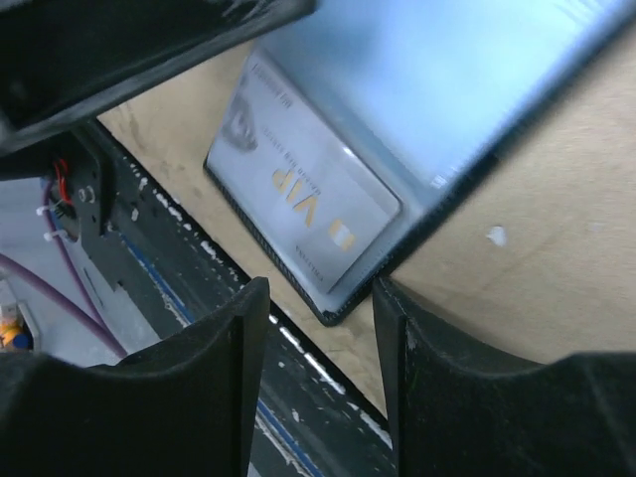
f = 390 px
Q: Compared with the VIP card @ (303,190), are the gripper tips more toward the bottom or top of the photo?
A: bottom
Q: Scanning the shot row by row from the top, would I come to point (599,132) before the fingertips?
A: yes
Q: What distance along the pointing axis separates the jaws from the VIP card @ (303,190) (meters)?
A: 0.031 meters
